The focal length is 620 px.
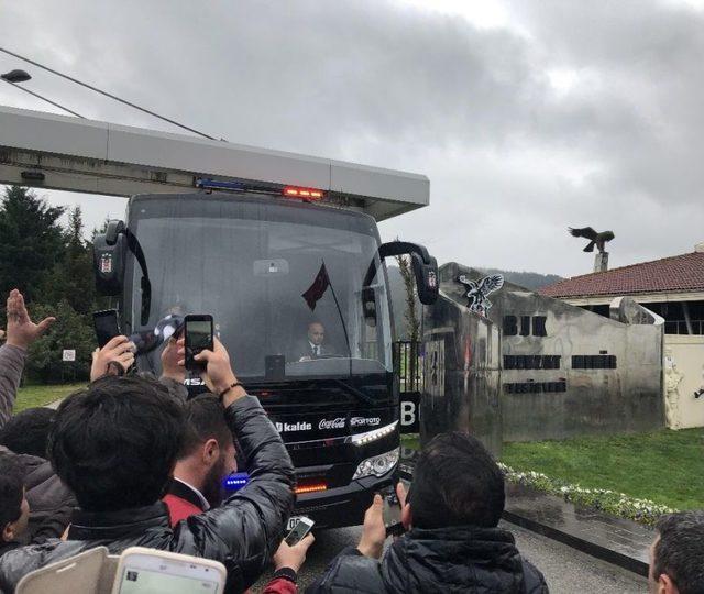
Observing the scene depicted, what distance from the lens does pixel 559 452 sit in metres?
10.2

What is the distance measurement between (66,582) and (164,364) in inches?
51.8

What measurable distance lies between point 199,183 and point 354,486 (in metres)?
2.64

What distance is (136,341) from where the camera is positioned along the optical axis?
3.01 metres

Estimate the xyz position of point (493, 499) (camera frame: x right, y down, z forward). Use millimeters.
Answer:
(404, 580, 1762)

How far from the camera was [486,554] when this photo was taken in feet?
5.64

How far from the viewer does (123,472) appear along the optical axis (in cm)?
138

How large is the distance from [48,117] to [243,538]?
4.10 m

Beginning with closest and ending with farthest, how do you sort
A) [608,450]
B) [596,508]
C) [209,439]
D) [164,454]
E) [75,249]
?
[164,454] < [209,439] < [596,508] < [608,450] < [75,249]

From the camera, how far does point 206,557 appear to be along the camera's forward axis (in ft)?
4.50

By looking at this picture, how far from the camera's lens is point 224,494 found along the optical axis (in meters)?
2.27

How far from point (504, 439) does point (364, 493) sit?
6.89 meters

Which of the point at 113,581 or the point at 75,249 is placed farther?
the point at 75,249

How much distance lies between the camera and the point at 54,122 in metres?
4.55

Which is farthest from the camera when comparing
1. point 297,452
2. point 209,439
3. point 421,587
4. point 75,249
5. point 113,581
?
point 75,249

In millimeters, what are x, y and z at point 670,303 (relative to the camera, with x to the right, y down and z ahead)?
(13427, 255, 25969)

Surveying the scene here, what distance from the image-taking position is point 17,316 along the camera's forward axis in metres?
2.85

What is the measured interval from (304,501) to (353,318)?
1438mm

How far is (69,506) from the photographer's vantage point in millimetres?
2406

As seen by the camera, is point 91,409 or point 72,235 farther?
point 72,235

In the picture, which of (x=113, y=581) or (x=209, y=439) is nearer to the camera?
(x=113, y=581)

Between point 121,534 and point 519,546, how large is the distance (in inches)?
217

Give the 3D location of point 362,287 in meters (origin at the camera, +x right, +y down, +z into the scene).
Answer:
(0.09, -0.08, 5.06)
